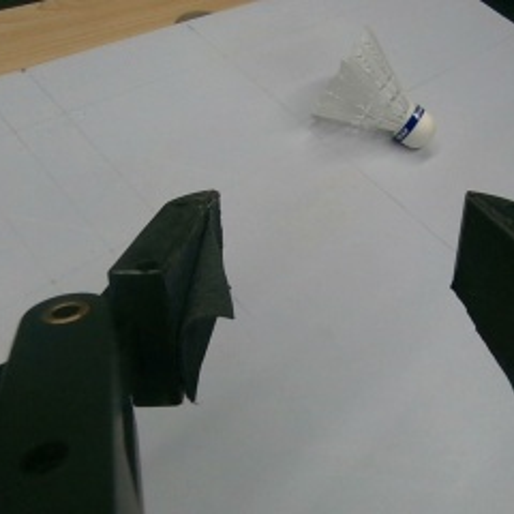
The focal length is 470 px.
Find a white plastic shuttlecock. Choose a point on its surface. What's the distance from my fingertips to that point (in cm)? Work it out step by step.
Where the fingertips would meet: at (338, 237), depth ≈ 10.8 cm
White plastic shuttlecock: at (365, 101), depth ≈ 29.1 cm
Ahead = object depth - fingertip depth = 29.1 - 10.8 = 18.3 cm
Right of the fingertips ≈ 2.5 cm
Down from the fingertips ≈ -9.3 cm
Straight-line distance = sqrt(ahead^2 + right^2 + down^2) = sqrt(18.3^2 + 2.5^2 + (-9.3)^2) = 20.7 cm
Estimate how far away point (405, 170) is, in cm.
30.8
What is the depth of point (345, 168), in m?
0.298
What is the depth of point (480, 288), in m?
0.101
